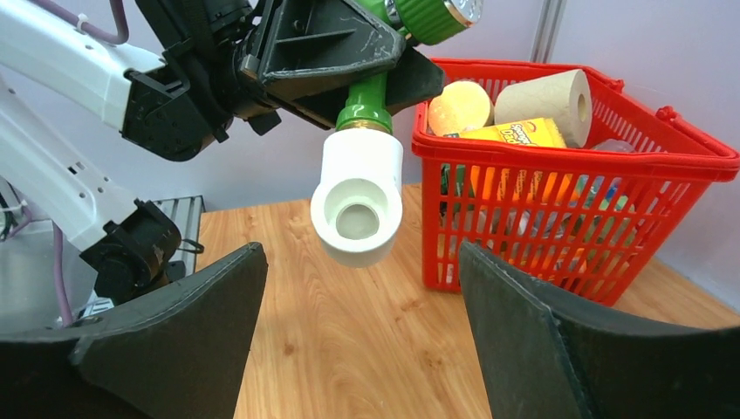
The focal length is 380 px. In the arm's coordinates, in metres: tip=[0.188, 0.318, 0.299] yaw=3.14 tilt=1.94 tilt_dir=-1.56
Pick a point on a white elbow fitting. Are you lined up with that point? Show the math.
White elbow fitting: pixel (355, 201)
Spot straight below the gripper: (351, 252)
Gap right in the image ≈ 0.001 m
Gap up in the image ≈ 0.002 m
Image right, in the arm's axes = (cos(yaw), sin(yaw)) = (cos(3.14), sin(3.14)) = (-1.000, 0.002)
Image up, in the arm's axes = (-sin(yaw), cos(yaw)) = (-0.002, -1.000)
Move = gap right × image right + gap up × image up = 0.001 × (-1.000, 0.002) + 0.002 × (-0.002, -1.000) = (-0.001, -0.002) m
New position = tip + move = (0.188, 0.318) + (-0.001, -0.002) = (0.187, 0.316) m
Distance to move = √((-0.001)² + (-0.002)²) = 0.002 m
Lined up (within 0.02 m)? 0.002 < 0.02, so yes
